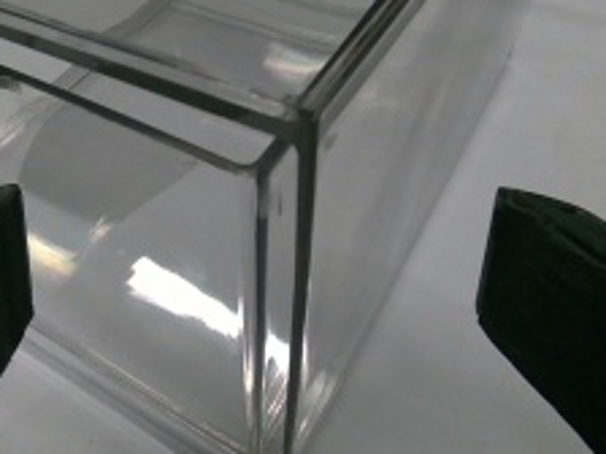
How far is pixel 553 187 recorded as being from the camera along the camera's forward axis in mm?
206

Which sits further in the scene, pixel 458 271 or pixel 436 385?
pixel 458 271

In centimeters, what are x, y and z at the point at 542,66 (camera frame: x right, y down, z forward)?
(9.3, -6.4, 24.7)

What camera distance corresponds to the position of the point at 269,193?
0.170 ft

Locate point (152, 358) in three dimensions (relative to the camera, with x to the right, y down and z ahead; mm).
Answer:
(-41, 36, 157)

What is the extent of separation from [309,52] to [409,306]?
129 mm

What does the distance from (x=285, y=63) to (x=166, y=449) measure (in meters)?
0.16

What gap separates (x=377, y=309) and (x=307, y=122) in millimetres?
121

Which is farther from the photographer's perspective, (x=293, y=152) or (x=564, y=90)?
(x=564, y=90)

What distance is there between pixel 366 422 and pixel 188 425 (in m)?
0.04

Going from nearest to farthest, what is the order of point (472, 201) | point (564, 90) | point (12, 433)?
point (12, 433), point (472, 201), point (564, 90)

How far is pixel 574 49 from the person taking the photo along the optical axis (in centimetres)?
25.4

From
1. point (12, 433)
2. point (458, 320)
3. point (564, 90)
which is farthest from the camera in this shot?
point (564, 90)

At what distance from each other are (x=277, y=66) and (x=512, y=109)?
0.300 feet

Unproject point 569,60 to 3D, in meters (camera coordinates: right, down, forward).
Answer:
(0.104, -0.066, 0.249)

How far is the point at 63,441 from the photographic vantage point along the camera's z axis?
0.14m

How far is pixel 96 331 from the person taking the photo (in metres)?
0.16

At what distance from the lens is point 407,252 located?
178 millimetres

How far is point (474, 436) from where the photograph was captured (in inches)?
6.01

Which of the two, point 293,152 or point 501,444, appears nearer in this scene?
point 293,152

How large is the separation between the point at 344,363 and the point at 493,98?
0.13m

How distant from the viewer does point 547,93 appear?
23.6 centimetres

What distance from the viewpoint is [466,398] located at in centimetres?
15.9
